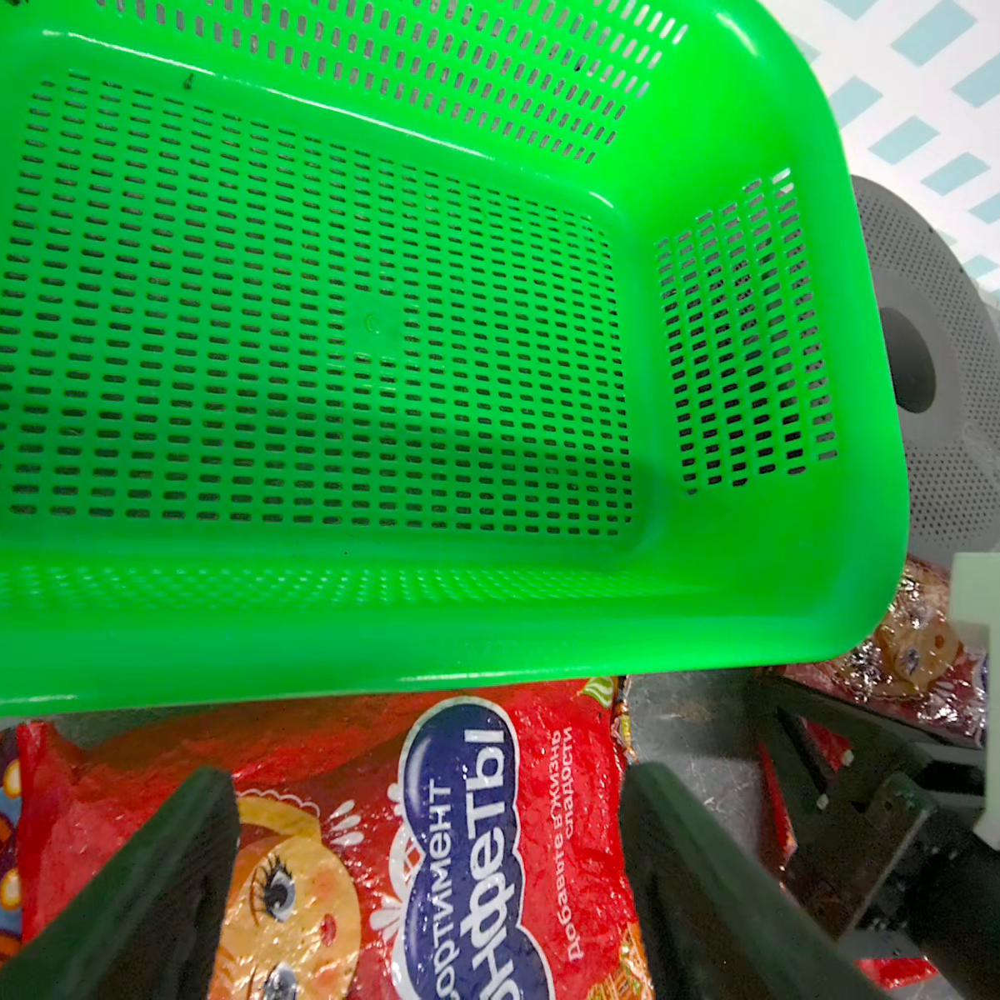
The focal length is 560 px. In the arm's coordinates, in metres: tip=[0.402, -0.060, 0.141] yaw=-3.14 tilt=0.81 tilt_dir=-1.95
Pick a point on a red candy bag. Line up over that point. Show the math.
Red candy bag: pixel (432, 856)
Spot straight below the gripper: (315, 734)
Error right in the image: about 0.038 m
Error up in the image: about -0.034 m
Image right, in the arm's axes = (cos(yaw), sin(yaw)) = (cos(-3.14), sin(-3.14)) = (-1.000, -0.002)
Image up, in the arm's axes = (-sin(yaw), cos(yaw)) = (0.002, -1.000)
Move = error right * image right + error up * image up = 0.038 * (-1.000, -0.002) + (-0.034) * (0.002, -1.000) = (-0.038, 0.034) m
New position = tip + move = (0.402, -0.060) + (-0.038, 0.034) = (0.364, -0.026) m
Distance to move = sqrt((-0.038)^2 + 0.034^2) = 0.051 m
Already lined up (within 0.02 m)? 0.051 >= 0.02, so no
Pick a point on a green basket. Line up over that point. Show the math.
Green basket: pixel (226, 348)
Spot straight below the gripper: (315, 734)
Error right in the image: about -0.036 m
Error up in the image: about 0.133 m
Image right, in the arm's axes = (cos(yaw), sin(yaw)) = (cos(-3.14), sin(-3.14)) = (-1.000, -0.002)
Image up, in the arm's axes = (-sin(yaw), cos(yaw)) = (0.002, -1.000)
Move = error right * image right + error up * image up = -0.036 * (-1.000, -0.002) + 0.133 * (0.002, -1.000) = (0.036, -0.133) m
New position = tip + move = (0.402, -0.060) + (0.036, -0.133) = (0.438, -0.193) m
Distance to move = sqrt(0.036^2 + (-0.133)^2) = 0.138 m
Already lined up (within 0.02 m)? 0.138 >= 0.02, so no
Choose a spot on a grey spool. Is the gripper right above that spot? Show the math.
Grey spool: pixel (948, 362)
Spot straight below the gripper: (315, 734)
Error right in the image: about 0.327 m
Error up in the image: about 0.164 m
Image right, in the arm's axes = (cos(yaw), sin(yaw)) = (cos(-3.14), sin(-3.14)) = (-1.000, -0.002)
Image up, in the arm's axes = (-sin(yaw), cos(yaw)) = (0.002, -1.000)
Move = error right * image right + error up * image up = 0.327 * (-1.000, -0.002) + 0.164 * (0.002, -1.000) = (-0.327, -0.165) m
New position = tip + move = (0.402, -0.060) + (-0.327, -0.165) = (0.075, -0.225) m
Distance to move = sqrt((-0.327)^2 + (-0.165)^2) = 0.366 m
Lined up (within 0.02 m)? 0.366 >= 0.02, so no
